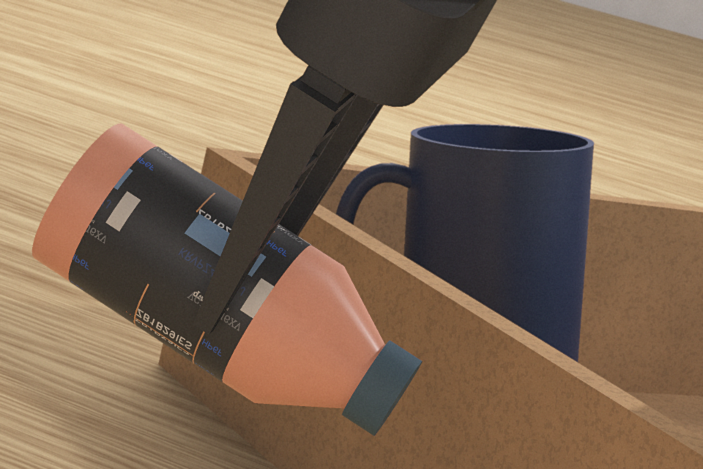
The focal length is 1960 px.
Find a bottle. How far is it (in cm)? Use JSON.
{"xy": [168, 261], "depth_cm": 64.2}
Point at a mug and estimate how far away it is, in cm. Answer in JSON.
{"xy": [497, 219], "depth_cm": 92.9}
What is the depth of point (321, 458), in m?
0.894
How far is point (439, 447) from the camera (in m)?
0.817
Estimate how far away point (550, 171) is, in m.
0.929
